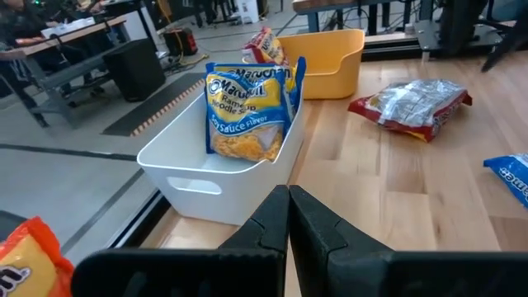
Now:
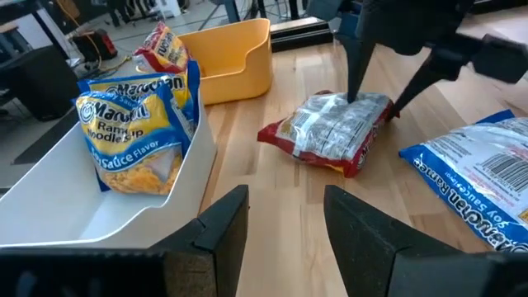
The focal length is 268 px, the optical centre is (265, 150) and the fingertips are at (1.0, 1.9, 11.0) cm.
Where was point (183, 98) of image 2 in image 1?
[289, 86]
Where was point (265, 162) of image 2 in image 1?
[348, 152]
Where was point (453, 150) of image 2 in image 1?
out of view
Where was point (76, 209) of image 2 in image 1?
[187, 162]
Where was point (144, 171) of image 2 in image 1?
[251, 139]
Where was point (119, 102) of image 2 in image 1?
[240, 82]
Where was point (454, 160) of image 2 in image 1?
out of view
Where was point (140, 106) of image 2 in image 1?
[259, 87]
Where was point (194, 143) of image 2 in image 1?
[294, 123]
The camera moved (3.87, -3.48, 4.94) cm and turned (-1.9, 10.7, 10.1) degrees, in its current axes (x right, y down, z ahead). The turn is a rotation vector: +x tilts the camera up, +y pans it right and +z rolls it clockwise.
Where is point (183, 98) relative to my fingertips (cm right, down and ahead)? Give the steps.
Same point in image 1: (289, 86)
Lens distortion: small
Without the rotation = (289, 86) rotated by (1.9, -10.7, -10.1) degrees = (226, 77)
Shift in x = 226 − 183 = 43 px
Pixels from centre = 226 − 265 = -39 px
Depth = (focal length × move right − pixels from centre × move ahead) / shift = (268 × 3.87 − (-39) × 4.94) / 43 = (1037.16 − (-192.66)) / 43 = 1229.82 / 43 = 28.6 cm
Right of the camera = (x − centre x) × depth / focal length = (183 − 265) × 28.6 / 268 = -8.8 cm
Down from the camera = (y − centre y) × depth / focal length = (98 − 150) × 28.6 / 268 = -5.5 cm
Offset = (right, down, depth) − fingertips = (-8.8, -5.5, 28.6) − (1.0, 1.9, 11.0) = (-9.8, -7.4, 17.6) cm
Is that point where the fingertips would close? no
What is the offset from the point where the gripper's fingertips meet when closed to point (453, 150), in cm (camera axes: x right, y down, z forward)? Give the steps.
Same point in image 1: out of view, so can't triangulate
Depth ≈ 21.5 cm
Right of the camera = (x − centre x) × depth / focal length = (453 − 265) × 21.5 / 268 = 15.1 cm
Down from the camera = (y − centre y) × depth / focal length = (150 − 150) × 21.5 / 268 = 0.0 cm
Offset = (right, down, depth) − fingertips = (15.1, 0.0, 21.5) − (1.0, 1.9, 11.0) = (14.1, -1.9, 10.5) cm
Is that point where the fingertips would close? no
